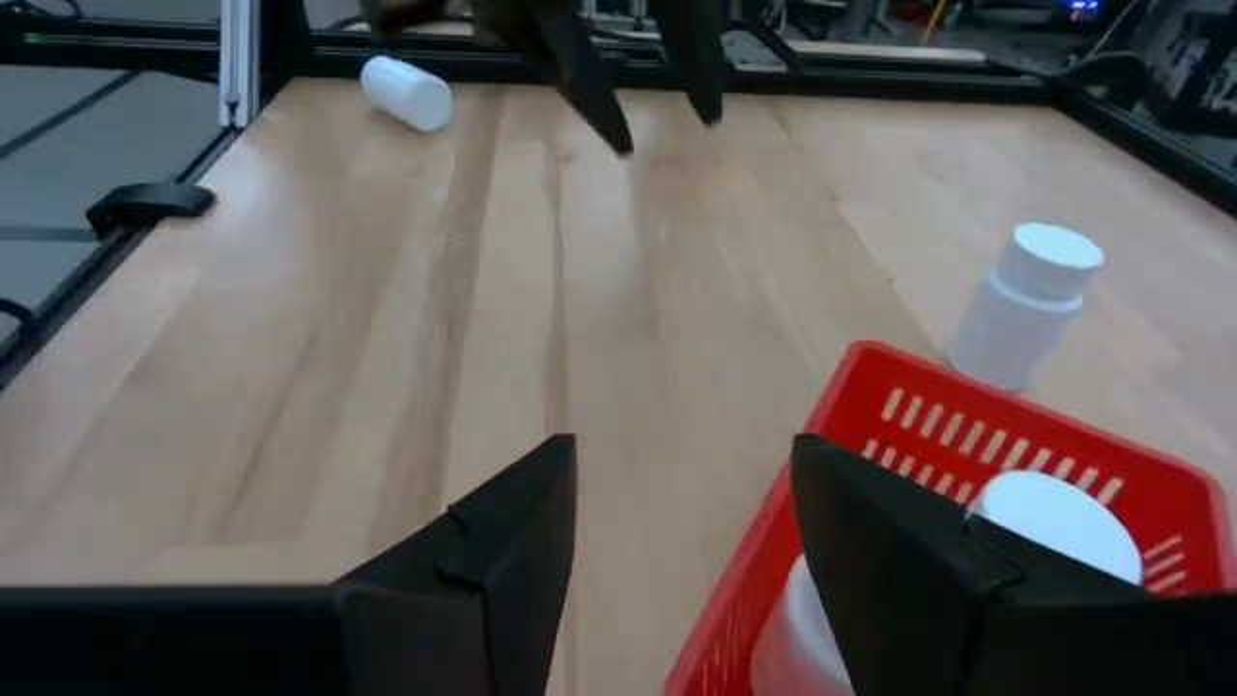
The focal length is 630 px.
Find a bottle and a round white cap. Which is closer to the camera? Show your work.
Bottle: at (1025, 306), depth ≈ 26.7 cm
Round white cap: at (1029, 501), depth ≈ 15.6 cm
Compare the depths: 15.6 < 26.7
Answer: round white cap
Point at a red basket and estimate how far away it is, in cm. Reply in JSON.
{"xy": [942, 428], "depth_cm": 22.4}
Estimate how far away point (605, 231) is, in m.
0.38
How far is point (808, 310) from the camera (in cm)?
33.7
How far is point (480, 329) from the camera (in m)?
0.31
